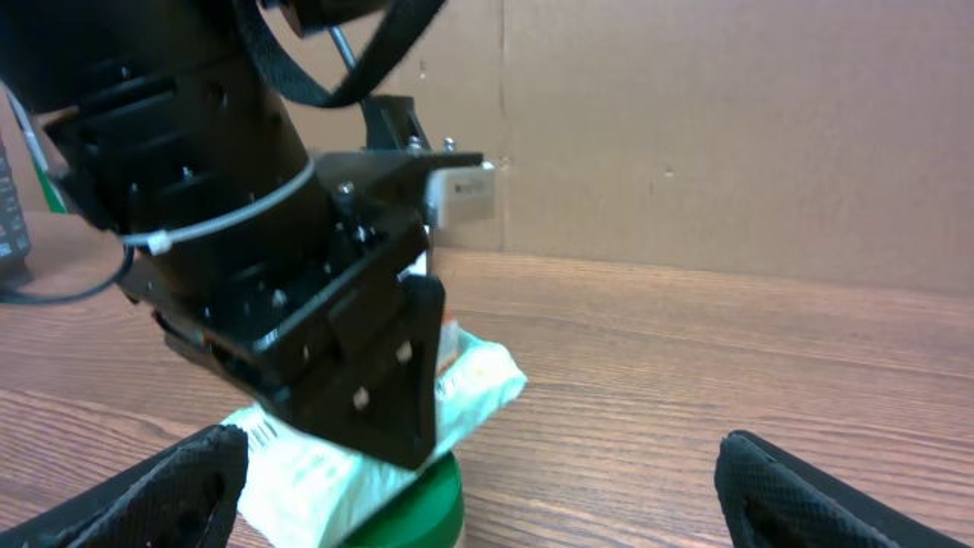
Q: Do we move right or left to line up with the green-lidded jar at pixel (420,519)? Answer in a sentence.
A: To bring the tool in line with the green-lidded jar at pixel (420,519), nudge it left.
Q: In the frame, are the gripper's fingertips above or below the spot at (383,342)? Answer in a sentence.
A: In the frame, the gripper's fingertips are below the spot at (383,342).
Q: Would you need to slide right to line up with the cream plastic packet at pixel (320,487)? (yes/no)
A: no
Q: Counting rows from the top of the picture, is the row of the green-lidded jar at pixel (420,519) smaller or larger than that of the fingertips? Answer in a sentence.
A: The row number is larger for the green-lidded jar at pixel (420,519).
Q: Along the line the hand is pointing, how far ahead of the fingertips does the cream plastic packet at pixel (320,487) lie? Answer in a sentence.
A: Looking down the gripper's axis, the fingertips are behind the cream plastic packet at pixel (320,487) by 4.9 cm.
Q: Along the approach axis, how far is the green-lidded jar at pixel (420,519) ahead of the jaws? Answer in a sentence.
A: Moving straight along its axis, the tool tip reaches the level of the green-lidded jar at pixel (420,519) after 6.7 cm.
